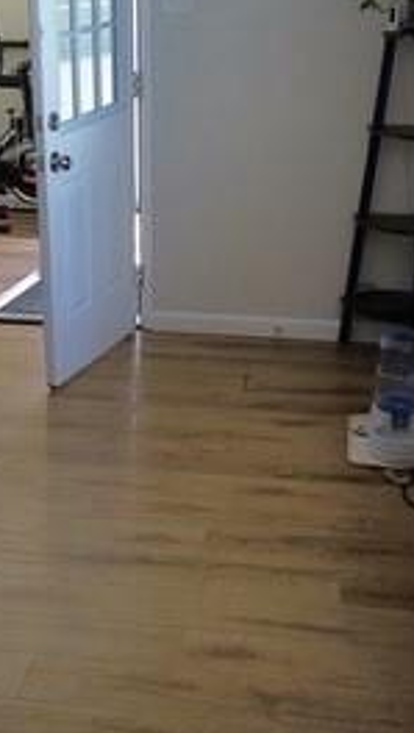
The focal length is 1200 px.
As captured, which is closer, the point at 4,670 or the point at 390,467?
the point at 4,670

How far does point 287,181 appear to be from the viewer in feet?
16.2

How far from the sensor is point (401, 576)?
126 inches

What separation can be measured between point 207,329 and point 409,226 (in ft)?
3.11

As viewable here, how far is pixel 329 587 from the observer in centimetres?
313

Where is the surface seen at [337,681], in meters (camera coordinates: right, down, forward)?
(0.30, 0.72, 2.72)

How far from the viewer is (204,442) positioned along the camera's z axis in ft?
13.3

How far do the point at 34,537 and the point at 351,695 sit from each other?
1108mm

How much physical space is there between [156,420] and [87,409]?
27cm

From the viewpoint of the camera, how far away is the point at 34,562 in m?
3.24

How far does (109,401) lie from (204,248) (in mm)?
982

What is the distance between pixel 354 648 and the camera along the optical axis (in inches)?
112

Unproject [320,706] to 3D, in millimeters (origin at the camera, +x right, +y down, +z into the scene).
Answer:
(252, 751, 2620)

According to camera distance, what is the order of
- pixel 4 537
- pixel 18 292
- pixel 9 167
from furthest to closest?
pixel 9 167 → pixel 18 292 → pixel 4 537

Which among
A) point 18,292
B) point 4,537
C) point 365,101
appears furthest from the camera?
point 18,292

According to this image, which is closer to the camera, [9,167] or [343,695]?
[343,695]

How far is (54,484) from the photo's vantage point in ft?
12.2

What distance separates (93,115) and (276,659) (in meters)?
2.50

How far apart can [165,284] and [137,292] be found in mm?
124

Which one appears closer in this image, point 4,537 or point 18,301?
point 4,537

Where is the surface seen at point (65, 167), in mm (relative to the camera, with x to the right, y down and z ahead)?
(-514, -710, 4389)

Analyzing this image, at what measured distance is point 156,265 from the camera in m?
5.14

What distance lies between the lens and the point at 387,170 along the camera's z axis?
4883 millimetres
